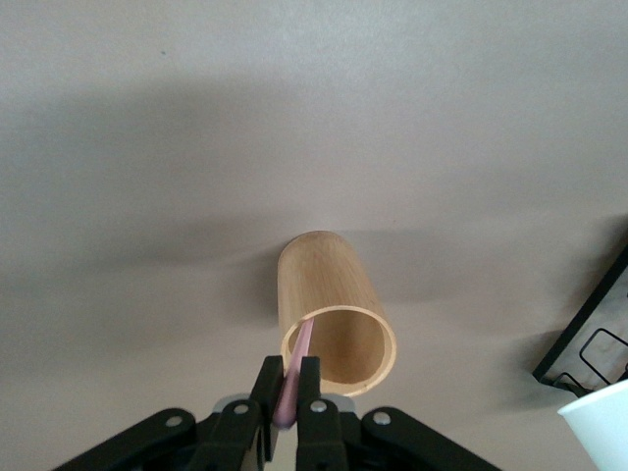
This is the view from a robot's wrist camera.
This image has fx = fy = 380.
(1) Does the gap between the lens and the surface at 42,158 exceed 50 cm?
A: No B: Yes
Solution: A
(2) Distance of the surface at 58,76 from camera < 47 cm?
A: No B: Yes
Solution: B
(3) Is the surface at 119,376 nearer than 19 cm to the camera or not?
A: Yes B: No
Solution: B
(4) quick check: the surface at 490,442 or the surface at 522,305 closer to cam?
A: the surface at 490,442 B: the surface at 522,305
Solution: B
(5) Range to the surface at 393,188?
A: 20.7 cm B: 12.3 cm C: 34.6 cm D: 7.4 cm
Solution: C
(6) camera to the surface at 110,330 distance pls
A: 37.3 cm B: 53.1 cm
Solution: A
(7) Estimate the distance that separates the surface at 119,376 and the surface at 58,76.
A: 14.0 cm B: 29.2 cm
Solution: B
